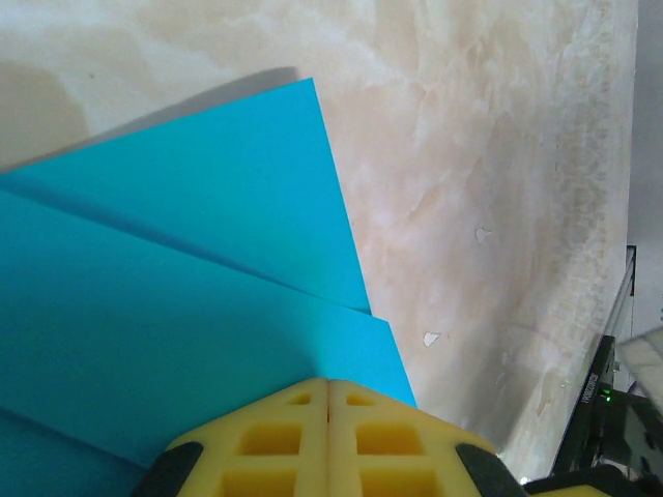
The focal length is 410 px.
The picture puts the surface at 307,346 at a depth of 8.9 centimetres.
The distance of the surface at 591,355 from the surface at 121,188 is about 44.4 centimetres.
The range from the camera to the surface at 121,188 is 6.0 centimetres.
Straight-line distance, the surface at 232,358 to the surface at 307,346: 1.9 centimetres.
